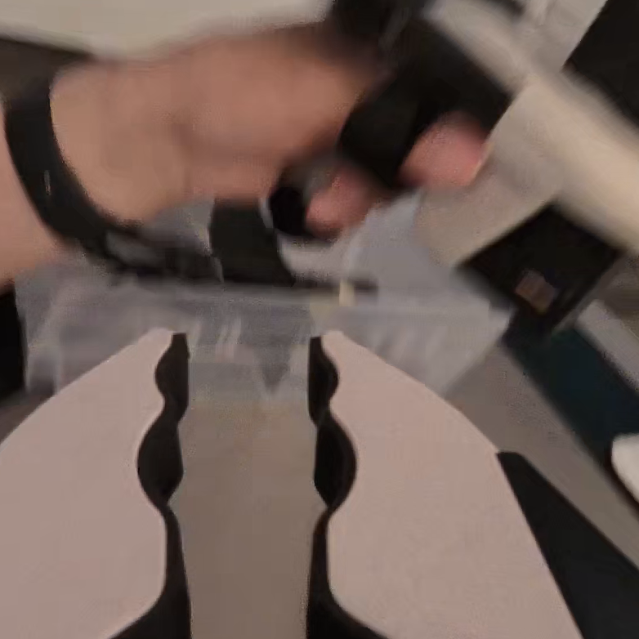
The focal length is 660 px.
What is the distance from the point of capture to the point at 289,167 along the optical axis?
0.259 m

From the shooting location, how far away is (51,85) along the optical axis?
25.0 centimetres

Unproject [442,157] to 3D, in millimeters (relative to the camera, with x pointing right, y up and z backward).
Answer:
(33, 44, -193)

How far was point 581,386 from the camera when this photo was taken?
0.576 meters

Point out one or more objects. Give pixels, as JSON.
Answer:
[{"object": "clear plastic container", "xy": [236, 310]}]

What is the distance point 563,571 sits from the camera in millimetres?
77

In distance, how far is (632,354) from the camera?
0.653 meters

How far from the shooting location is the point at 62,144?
0.812 ft

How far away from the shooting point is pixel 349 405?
0.344ft

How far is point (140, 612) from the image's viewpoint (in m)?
0.067
